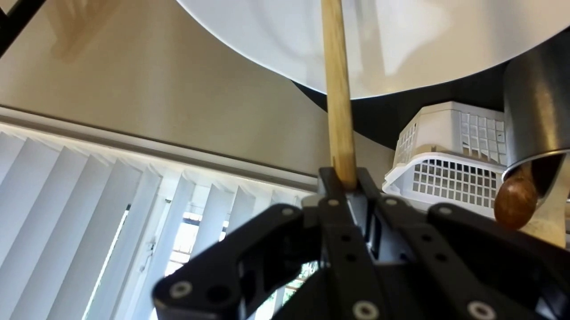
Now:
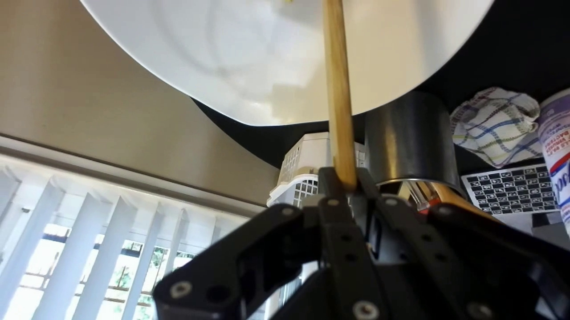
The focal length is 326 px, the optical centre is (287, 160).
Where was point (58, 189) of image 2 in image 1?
[190, 181]
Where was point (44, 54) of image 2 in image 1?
[169, 64]
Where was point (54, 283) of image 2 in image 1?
hidden
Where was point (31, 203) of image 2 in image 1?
[171, 195]
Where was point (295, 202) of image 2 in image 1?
[414, 185]
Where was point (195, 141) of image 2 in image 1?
[303, 128]
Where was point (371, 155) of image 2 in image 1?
[515, 123]
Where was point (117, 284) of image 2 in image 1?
hidden
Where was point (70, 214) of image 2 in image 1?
[200, 204]
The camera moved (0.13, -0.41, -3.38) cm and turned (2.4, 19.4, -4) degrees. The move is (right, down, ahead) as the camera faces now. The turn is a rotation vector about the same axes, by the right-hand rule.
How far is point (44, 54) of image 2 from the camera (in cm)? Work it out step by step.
In image 1: (169, 64)
Lens distortion: small
With the camera's turn undone = (169, 64) rotated by (-2.4, -19.4, 4) degrees = (32, 47)
Shift in x = 32 − 44 = -12 px
Pixels from centre = 32 − 287 = -255 px
Depth = (focal length × move right − pixels from centre × move ahead) / shift = (326 × 0.13 − (-255) × (-3.38)) / (-12) = (42.38 − 861.9) / (-12) = -819.52 / (-12) = 68.3 cm
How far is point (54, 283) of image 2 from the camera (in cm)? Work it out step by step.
In image 1: hidden, so can't triangulate
Depth by eye ≈ 59.0 cm
